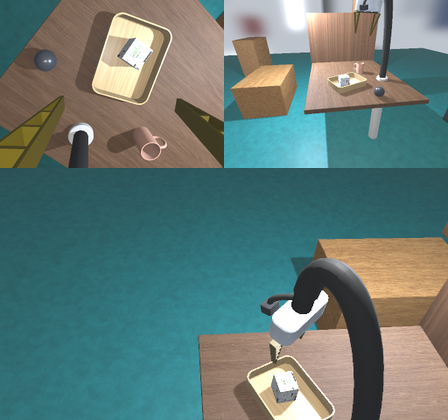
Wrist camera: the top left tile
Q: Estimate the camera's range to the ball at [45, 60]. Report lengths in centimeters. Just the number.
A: 38.7
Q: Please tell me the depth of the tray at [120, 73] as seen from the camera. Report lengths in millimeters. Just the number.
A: 497
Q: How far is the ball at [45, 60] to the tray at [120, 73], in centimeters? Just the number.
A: 24.4
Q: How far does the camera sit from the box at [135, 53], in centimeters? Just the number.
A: 41.5
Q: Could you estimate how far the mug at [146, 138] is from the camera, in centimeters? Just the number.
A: 50.1
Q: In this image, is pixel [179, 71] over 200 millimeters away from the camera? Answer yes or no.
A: Yes.
